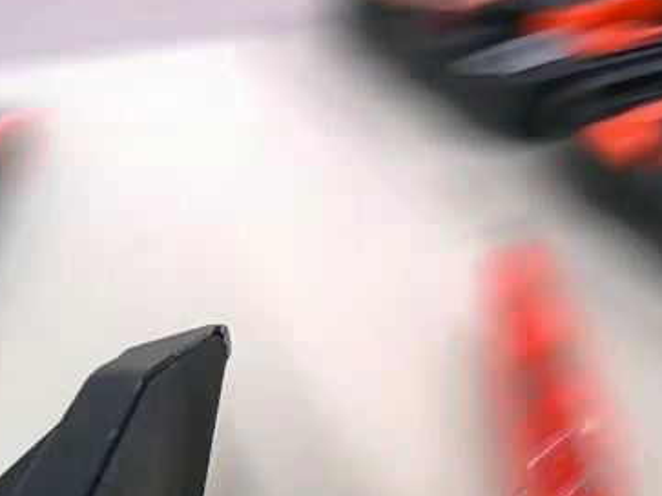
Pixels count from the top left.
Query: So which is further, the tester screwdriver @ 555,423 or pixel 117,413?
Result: The tester screwdriver @ 555,423
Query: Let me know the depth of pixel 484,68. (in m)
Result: 0.257 m
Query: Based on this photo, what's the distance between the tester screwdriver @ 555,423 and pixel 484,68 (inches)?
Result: 6.1 in
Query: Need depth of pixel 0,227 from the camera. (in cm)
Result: 19.7 cm
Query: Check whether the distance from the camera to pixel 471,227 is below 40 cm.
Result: Yes
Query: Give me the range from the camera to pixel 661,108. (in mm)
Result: 227 mm
